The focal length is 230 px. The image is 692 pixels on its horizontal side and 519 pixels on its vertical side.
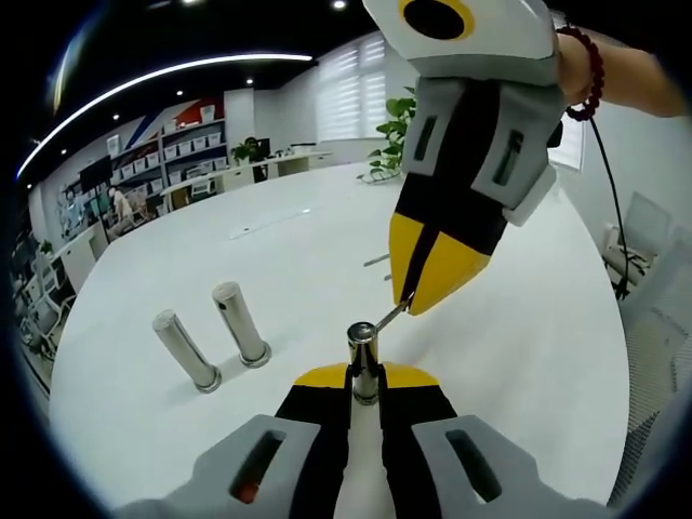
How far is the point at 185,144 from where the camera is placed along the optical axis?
310.9 cm

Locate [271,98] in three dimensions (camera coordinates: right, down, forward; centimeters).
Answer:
(-212.1, -390.0, 408.5)

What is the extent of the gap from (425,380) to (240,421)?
0.392 feet

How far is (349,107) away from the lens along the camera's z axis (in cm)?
295.7

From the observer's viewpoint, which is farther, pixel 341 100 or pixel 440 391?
pixel 341 100

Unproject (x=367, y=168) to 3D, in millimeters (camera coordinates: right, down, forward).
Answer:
(27, -465, 1050)

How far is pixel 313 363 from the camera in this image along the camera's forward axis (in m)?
0.15

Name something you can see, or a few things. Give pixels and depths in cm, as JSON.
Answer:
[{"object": "upright metal pin", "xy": [364, 355], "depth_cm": 9.8}]

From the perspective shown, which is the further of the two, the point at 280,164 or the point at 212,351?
the point at 280,164

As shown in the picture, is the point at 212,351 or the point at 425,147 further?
the point at 212,351

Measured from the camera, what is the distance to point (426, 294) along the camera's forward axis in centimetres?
10.7

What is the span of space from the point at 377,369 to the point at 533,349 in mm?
141

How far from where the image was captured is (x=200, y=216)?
0.52 meters

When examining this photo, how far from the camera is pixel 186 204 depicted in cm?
343.1

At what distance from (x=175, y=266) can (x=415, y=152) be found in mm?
381

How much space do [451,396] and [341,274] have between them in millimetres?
171

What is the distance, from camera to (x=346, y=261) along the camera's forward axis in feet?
0.91

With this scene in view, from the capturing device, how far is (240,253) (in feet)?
1.01
